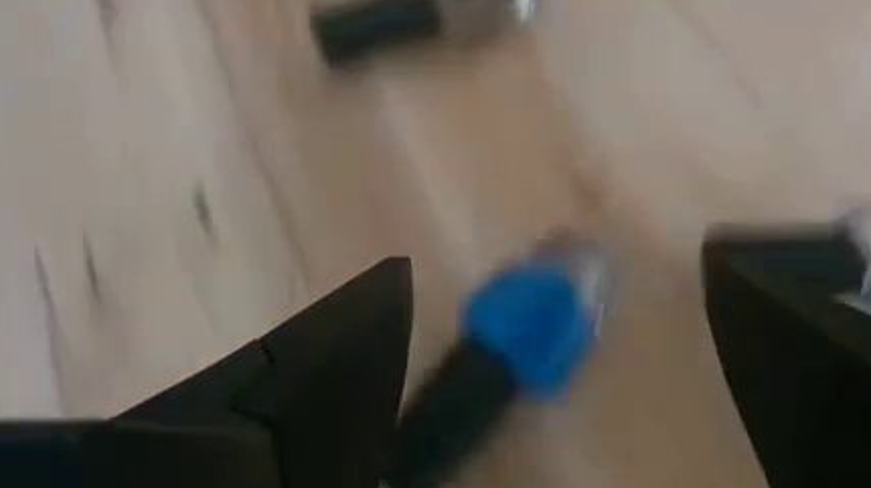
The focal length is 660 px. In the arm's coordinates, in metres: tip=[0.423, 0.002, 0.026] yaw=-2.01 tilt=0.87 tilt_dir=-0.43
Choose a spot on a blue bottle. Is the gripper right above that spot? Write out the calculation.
Blue bottle: pixel (519, 331)
Spot straight below the gripper: (561, 319)
Offset right in the picture ≈ -0.009 m
Offset up in the picture ≈ -0.002 m
Picture right, in the arm's axes = (cos(yaw), sin(yaw)) = (cos(-2.01), sin(-2.01)) = (-0.425, -0.905)
Picture up, in the arm's axes = (-sin(yaw), cos(yaw)) = (0.905, -0.425)
Move = offset right × picture right + offset up × picture up = -0.009 × (-0.425, -0.905) + (-0.002) × (0.905, -0.425) = (0.002, 0.009) m
Target = tip + move = (0.423, 0.002) + (0.002, 0.009) = (0.425, 0.011) m
Distance to move = √(0.002² + 0.009²) = 0.009 m
Lined up (within 0.02 m)? 0.009 < 0.02, so yes
